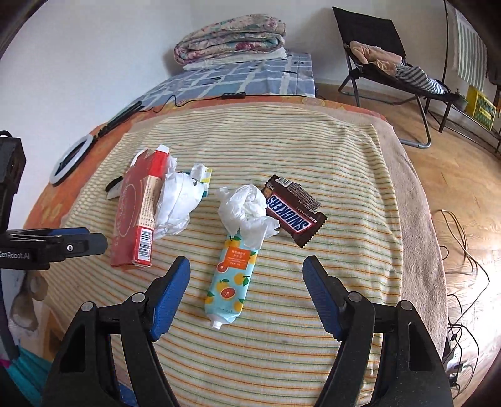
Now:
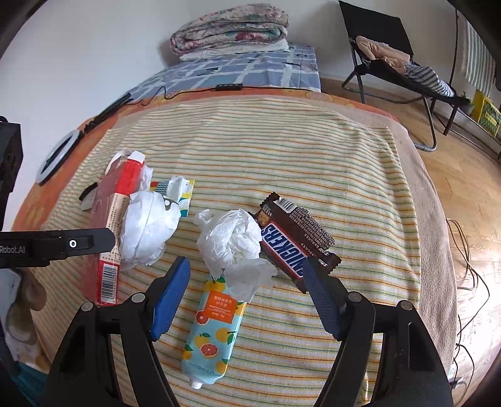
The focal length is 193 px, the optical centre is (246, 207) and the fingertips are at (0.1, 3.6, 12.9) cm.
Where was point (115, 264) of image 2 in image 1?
[150, 229]
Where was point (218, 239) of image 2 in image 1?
[235, 203]
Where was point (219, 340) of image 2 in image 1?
[236, 283]
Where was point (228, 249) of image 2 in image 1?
[242, 212]
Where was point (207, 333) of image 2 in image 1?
[226, 279]
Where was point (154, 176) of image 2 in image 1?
[177, 167]
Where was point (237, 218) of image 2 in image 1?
[248, 190]
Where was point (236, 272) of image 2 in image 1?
[249, 228]
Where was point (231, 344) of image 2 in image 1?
[246, 286]
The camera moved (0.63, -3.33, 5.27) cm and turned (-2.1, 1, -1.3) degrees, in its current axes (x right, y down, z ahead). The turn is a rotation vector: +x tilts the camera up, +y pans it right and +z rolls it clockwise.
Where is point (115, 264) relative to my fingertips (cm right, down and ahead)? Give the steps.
Match in image 1: (150, 229)
Lens distortion: too large to triangulate
Estimated depth ~ 12.2 cm
Right of the camera ~ -10.3 cm
Down from the camera ~ 4.5 cm
From the fingertips = (right, down, depth) - fingertips = (-10.3, 4.5, 12.2) - (0.1, 3.6, 12.9) = (-10.4, 0.9, -0.7) cm
If I closed now, would that point be between the fingertips? no
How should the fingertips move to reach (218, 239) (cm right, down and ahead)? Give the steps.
Match in image 1: (235, 203)
Lens distortion: small
With the camera's turn undone = (235, 203) rotated by (2.1, -1, 1.3) degrees = (232, 196)
Shift in y = 196 - 239 = -43 px
Pixels from centre = 196 - 207 = -11 px
Depth = (focal length * move down - pixels from centre * move ahead) / shift = (193 * (-3.33) - (-11) * 5.27) / (-43) = (-642.69 - (-57.97)) / (-43) = -584.72 / (-43) = 13.6 cm
Right of the camera = (x - centre x) * depth / focal length = (218 - 246) * 13.6 / 193 = -2.0 cm
Down from the camera = (y - centre y) * depth / focal length = (239 - 207) * 13.6 / 193 = 2.3 cm
From the fingertips = (right, down, depth) - fingertips = (-2.0, 2.3, 13.6) - (0.1, 3.6, 12.9) = (-2.1, -1.3, 0.7) cm
If I closed now, would that point be between the fingertips? maybe
